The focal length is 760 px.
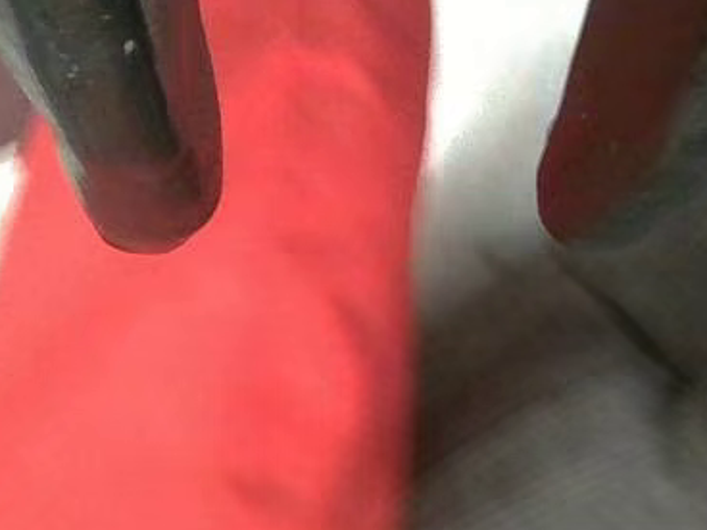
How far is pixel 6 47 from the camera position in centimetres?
6.0

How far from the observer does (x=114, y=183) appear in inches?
2.96

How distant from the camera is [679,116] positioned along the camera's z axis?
0.068 metres

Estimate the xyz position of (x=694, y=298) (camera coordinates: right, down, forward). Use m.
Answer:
(0.171, 0.017, 0.386)

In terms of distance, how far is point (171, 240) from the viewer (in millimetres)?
106

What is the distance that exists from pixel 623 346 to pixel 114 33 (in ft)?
1.262

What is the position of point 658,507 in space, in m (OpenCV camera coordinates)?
(0.141, 0.112, 0.359)

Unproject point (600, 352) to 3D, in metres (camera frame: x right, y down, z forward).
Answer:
(0.130, 0.046, 0.408)

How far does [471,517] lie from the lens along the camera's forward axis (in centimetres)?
40.0

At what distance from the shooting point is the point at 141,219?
0.086 metres

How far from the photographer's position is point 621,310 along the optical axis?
1.416 feet

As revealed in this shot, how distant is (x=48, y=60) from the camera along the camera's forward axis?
59mm

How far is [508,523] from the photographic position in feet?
1.265
